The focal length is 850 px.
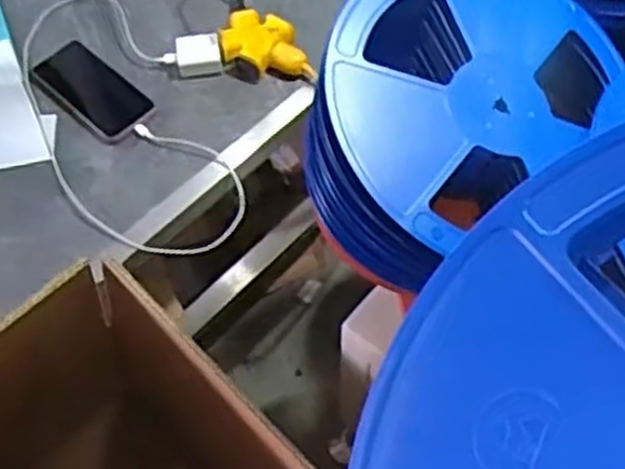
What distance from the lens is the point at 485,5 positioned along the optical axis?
797 mm

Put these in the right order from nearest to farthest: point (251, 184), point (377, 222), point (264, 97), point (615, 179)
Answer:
point (615, 179) → point (377, 222) → point (264, 97) → point (251, 184)

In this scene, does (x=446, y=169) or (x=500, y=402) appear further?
(x=446, y=169)

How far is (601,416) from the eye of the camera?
1.012ft

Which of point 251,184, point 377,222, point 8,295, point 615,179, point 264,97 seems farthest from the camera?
point 251,184

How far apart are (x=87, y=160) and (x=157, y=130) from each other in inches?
3.43

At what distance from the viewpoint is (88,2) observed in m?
1.126

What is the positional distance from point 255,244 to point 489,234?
1.022 metres

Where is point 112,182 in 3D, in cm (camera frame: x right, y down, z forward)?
(-22.5, -5.8, 96.7)

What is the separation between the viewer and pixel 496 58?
0.770 m

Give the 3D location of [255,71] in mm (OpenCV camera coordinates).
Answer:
(-70, -200, 1048)

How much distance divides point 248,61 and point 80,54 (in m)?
0.215

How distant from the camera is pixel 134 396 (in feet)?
3.437

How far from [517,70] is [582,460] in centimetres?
52.5

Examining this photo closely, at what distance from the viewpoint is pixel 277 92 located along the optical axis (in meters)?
1.046

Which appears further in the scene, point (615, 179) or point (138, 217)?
point (138, 217)

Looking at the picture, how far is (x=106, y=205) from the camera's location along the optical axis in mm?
952

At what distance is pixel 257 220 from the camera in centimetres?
133.6

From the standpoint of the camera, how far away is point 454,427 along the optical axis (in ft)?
1.041

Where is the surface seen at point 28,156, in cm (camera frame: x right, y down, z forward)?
(-32.5, -8.9, 98.5)

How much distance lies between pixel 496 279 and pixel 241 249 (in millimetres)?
999

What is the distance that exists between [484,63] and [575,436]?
20.22 inches
